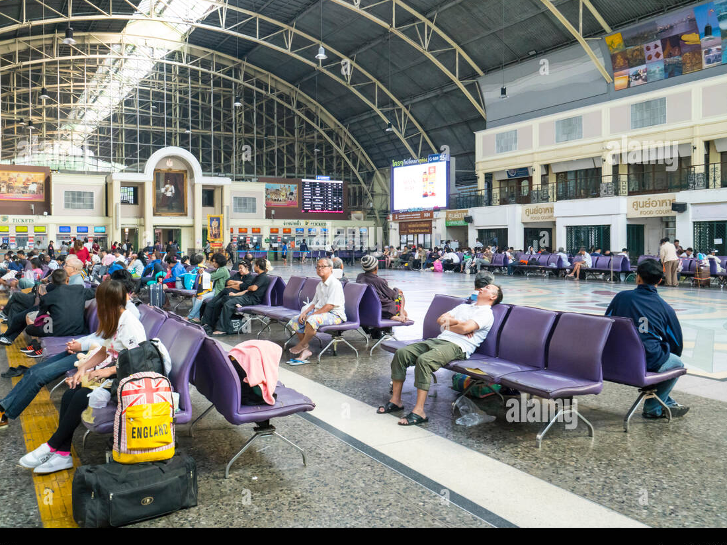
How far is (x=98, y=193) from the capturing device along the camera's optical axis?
140 ft

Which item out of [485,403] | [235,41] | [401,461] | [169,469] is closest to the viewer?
[169,469]

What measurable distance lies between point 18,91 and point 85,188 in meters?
8.23

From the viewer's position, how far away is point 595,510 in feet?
10.7

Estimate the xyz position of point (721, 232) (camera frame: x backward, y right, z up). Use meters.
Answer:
(-26.01, 15.73, 1.76)

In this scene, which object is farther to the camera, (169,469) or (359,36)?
(359,36)

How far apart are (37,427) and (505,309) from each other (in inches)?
167

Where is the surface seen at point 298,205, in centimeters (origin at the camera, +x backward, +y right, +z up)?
(-4981, -565, 578)

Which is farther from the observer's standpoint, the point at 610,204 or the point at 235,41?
the point at 235,41

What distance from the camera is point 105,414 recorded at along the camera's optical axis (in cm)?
370

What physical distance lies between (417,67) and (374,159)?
13164 millimetres

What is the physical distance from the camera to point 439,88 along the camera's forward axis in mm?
37344

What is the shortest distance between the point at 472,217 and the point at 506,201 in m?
2.56

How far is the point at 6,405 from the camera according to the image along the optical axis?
15.0ft

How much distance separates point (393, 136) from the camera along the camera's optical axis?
45.0 m

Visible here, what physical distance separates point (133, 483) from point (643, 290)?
4318mm

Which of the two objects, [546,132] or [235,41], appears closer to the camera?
[546,132]

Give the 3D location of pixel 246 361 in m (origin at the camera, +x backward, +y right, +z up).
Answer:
(-3.95, -0.80, -0.61)

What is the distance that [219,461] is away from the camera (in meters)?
4.03

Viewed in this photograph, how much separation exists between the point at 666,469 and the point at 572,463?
0.59 meters

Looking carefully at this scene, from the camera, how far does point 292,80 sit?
153ft

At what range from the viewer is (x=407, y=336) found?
31.5 ft

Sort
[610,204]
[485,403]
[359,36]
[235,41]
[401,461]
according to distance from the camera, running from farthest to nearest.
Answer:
[235,41], [359,36], [610,204], [485,403], [401,461]
